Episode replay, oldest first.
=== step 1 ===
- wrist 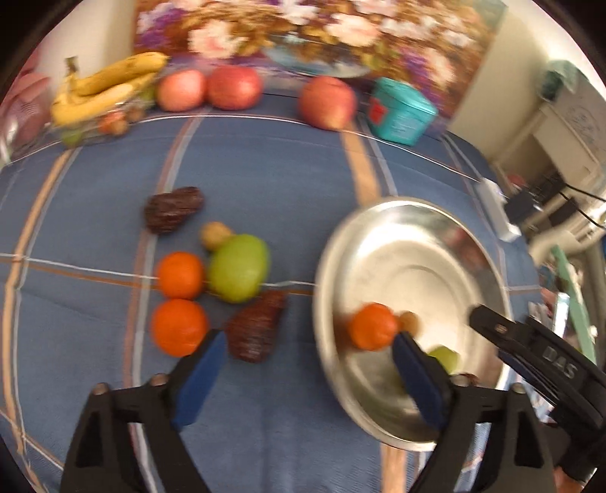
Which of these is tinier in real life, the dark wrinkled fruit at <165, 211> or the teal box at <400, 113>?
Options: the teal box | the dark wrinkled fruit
the dark wrinkled fruit
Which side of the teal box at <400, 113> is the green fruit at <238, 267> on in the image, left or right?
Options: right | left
left
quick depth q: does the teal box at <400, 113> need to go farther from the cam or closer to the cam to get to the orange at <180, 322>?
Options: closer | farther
closer
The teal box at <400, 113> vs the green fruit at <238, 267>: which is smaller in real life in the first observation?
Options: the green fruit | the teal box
the green fruit
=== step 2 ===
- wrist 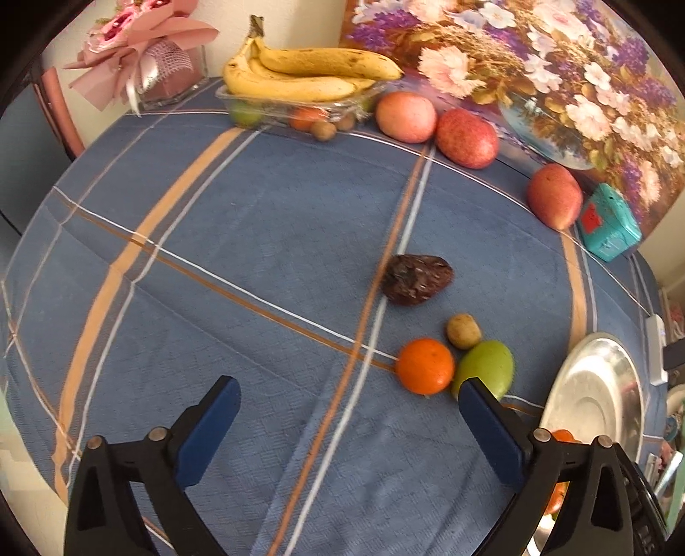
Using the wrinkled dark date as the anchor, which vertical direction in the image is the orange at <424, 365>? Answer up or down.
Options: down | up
down
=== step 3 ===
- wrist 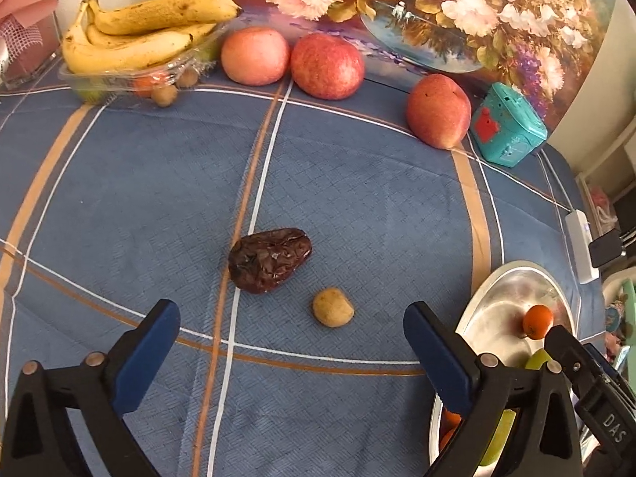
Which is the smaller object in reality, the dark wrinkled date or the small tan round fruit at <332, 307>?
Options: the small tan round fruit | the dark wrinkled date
the small tan round fruit
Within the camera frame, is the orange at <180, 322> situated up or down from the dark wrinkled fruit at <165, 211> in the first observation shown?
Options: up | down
down
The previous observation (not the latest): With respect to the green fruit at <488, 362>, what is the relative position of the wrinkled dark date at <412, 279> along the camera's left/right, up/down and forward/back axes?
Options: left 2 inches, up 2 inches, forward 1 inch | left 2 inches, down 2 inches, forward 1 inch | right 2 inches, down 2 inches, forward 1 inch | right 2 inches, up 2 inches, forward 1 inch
left 2 inches, up 2 inches, forward 1 inch
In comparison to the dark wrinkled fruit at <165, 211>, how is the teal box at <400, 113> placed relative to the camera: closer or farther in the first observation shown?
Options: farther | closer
farther
